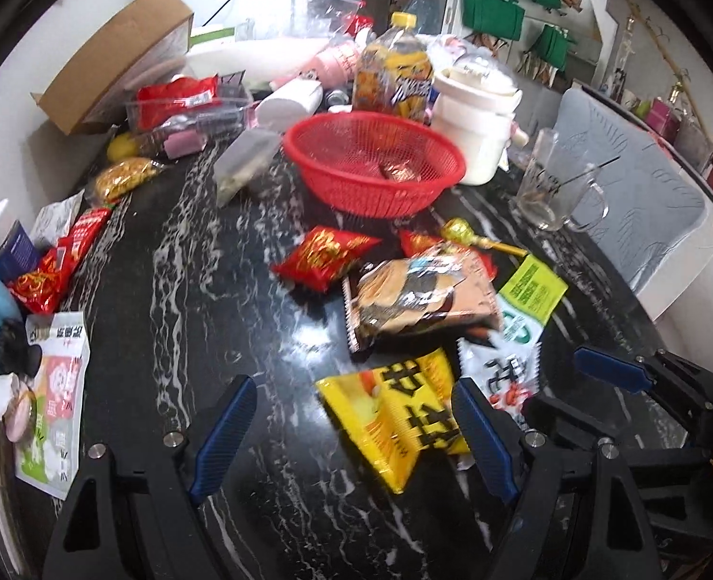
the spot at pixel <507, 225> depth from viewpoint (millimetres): 293
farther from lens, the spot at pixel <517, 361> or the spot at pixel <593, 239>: spot at pixel <593, 239>
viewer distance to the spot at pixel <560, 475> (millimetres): 51
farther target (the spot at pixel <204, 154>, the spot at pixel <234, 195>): spot at pixel <204, 154>
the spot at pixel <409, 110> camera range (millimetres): 327
